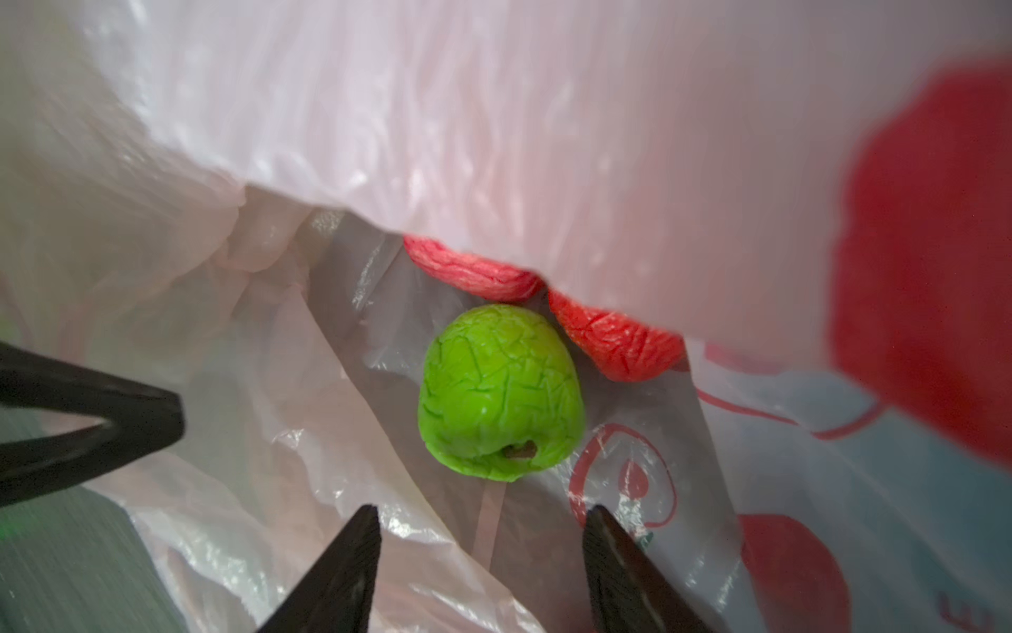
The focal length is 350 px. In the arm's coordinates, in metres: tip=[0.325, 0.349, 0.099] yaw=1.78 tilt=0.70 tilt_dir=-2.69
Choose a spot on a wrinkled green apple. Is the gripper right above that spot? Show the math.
Wrinkled green apple: at (501, 392)
Where the gripper would land: (524, 472)
Offset right in the picture ≈ 0.001 m
Offset up in the picture ≈ 0.032 m
Picture right, in the arm's axes = (cos(yaw), sin(yaw)) = (cos(1.78), sin(1.78)) = (-0.208, 0.978)
Picture up, in the arm's axes = (-sin(yaw), cos(yaw)) = (-0.978, -0.208)
Move = offset right · picture right + offset up · picture up = 0.001 · (-0.208, 0.978) + 0.032 · (-0.978, -0.208) = (-0.032, -0.006) m
Goal = tip + move = (0.325, 0.349) + (-0.032, -0.006) = (0.293, 0.343) m
Length of the move = √((-0.032)² + (-0.006)²) = 0.033 m
Lined up (within 0.02 m)? 0.033 ≥ 0.02, so no
